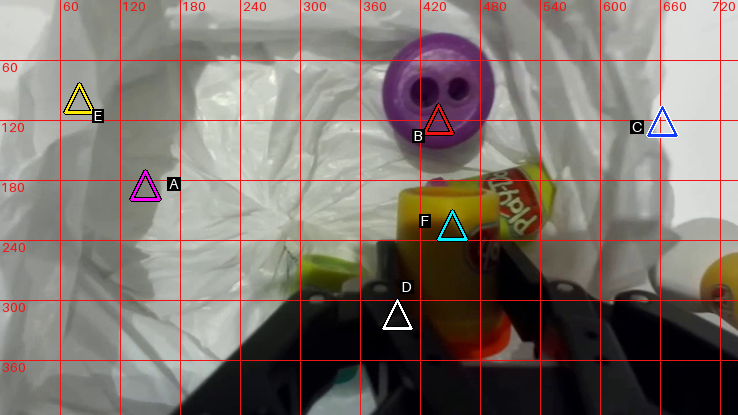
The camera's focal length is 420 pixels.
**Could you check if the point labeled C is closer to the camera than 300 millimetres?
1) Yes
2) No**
1

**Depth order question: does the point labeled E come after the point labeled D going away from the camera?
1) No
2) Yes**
2

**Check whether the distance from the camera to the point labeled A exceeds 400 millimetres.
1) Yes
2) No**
2

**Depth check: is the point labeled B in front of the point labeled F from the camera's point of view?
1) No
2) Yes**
1

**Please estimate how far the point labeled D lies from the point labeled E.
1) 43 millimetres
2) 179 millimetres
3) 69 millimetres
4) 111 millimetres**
2

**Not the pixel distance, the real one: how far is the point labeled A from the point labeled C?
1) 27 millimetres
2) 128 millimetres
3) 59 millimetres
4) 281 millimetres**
4

